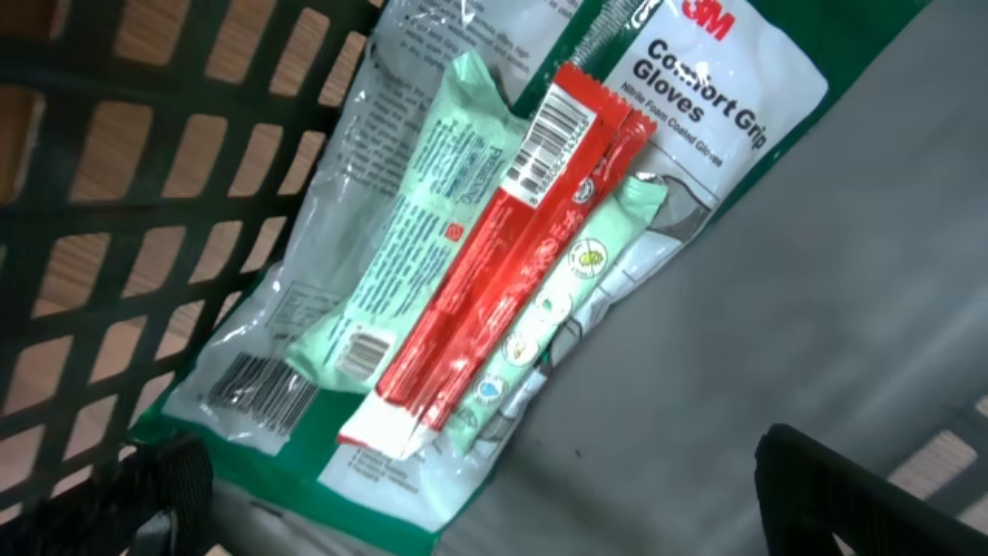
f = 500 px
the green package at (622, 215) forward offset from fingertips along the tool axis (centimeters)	8.1
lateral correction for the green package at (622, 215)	right
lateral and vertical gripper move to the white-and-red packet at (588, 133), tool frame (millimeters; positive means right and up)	[27, 47]
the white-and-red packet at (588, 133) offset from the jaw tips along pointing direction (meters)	0.075
